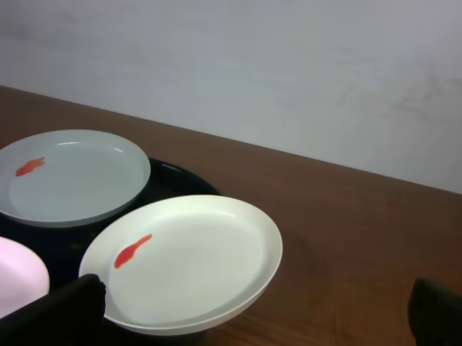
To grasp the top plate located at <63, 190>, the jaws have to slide left.
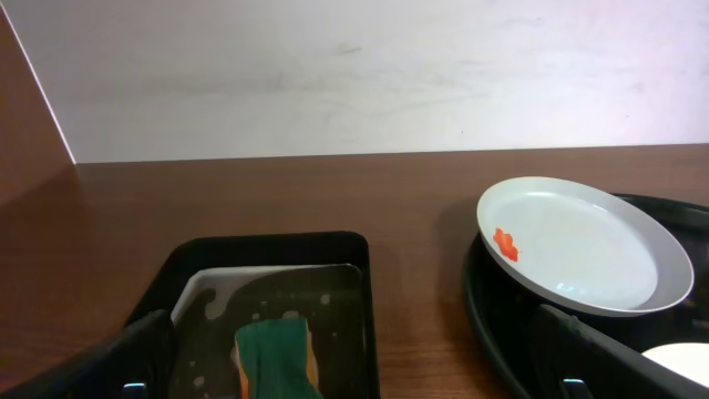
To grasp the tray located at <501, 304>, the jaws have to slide right.
